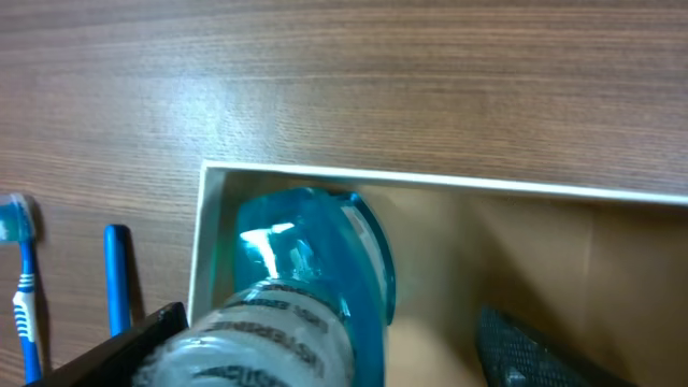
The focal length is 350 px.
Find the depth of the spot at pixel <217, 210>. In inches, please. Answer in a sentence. From the viewpoint of this photo, the spot at pixel <217, 210> is 5.2 inches away.
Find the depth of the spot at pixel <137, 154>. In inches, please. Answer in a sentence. From the viewpoint of this photo, the spot at pixel <137, 154> is 9.9 inches away.
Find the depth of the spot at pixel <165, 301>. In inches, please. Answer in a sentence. From the viewpoint of this photo, the spot at pixel <165, 301> is 9.7 inches away.
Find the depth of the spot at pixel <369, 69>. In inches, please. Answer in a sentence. From the viewpoint of this photo, the spot at pixel <369, 69> is 8.8 inches away.
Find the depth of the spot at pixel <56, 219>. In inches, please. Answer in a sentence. From the viewpoint of this photo, the spot at pixel <56, 219> is 10.4 inches away.
